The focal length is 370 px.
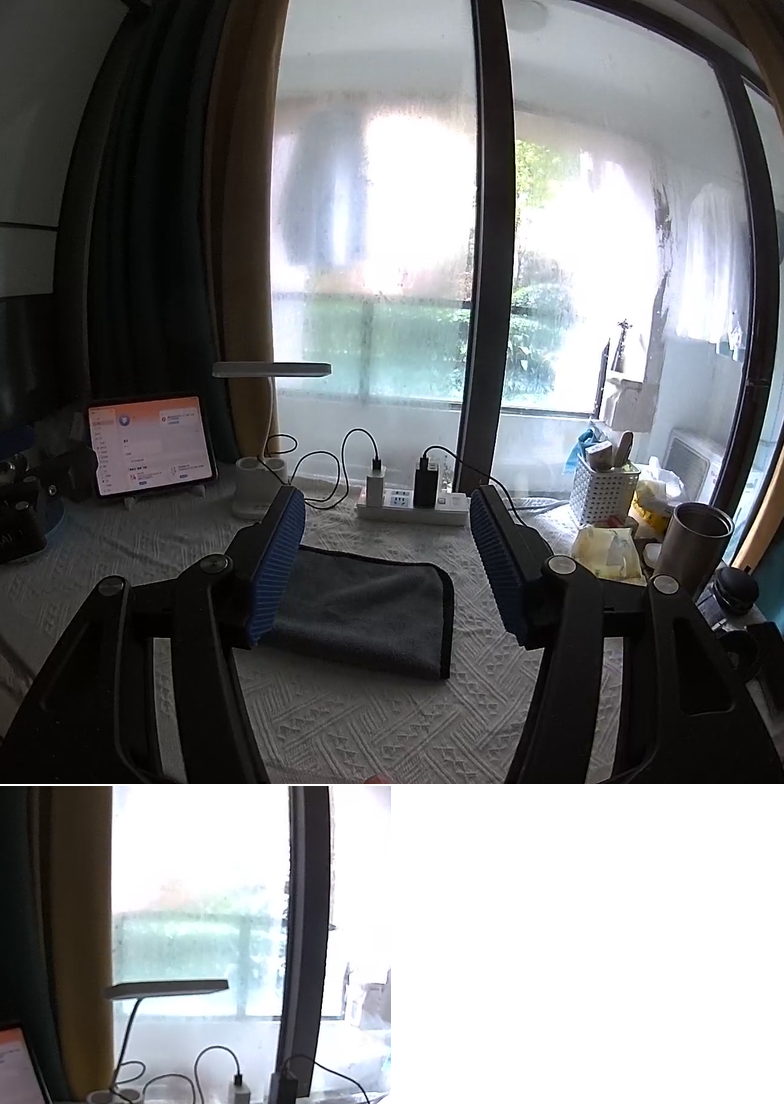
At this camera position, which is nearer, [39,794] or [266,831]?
[39,794]

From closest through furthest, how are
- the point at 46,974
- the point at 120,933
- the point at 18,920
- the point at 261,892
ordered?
the point at 18,920 → the point at 46,974 → the point at 120,933 → the point at 261,892

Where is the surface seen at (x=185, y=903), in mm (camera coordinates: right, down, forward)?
(-20, -83, 734)

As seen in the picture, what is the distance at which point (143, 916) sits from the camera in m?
0.718

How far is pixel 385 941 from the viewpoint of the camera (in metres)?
0.813

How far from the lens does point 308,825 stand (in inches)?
28.83

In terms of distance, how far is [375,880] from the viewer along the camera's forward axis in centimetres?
79.0

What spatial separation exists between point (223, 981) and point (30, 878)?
1.045 ft

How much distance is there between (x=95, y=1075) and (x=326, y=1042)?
529mm

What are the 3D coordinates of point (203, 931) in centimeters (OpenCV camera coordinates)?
(1.6, -2.7, 74.4)

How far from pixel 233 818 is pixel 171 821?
0.431 feet

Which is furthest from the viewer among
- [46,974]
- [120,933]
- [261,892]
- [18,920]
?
[261,892]

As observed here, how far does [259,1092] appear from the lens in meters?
0.720

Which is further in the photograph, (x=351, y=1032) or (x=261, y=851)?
(x=351, y=1032)

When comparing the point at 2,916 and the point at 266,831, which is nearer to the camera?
the point at 2,916

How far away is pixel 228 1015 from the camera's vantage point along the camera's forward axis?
2.521 feet

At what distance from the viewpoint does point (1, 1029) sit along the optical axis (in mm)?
506

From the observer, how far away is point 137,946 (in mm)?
719

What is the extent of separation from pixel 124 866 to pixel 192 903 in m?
0.153

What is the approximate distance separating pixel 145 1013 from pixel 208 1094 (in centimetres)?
22.0

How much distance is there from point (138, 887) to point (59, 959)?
234mm

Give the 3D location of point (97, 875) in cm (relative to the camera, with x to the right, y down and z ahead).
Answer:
(-14.6, -10.9, 54.1)

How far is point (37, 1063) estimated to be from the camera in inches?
21.77
